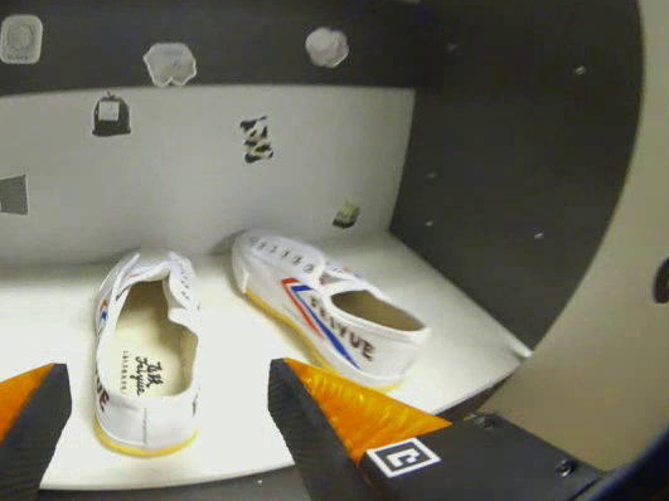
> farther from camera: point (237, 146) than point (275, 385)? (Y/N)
Y
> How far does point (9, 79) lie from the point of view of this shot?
about 22 cm
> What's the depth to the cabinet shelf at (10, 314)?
about 27 cm
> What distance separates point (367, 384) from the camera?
about 29 cm
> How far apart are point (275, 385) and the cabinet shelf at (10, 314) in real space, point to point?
about 28 cm
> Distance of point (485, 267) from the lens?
about 40 cm
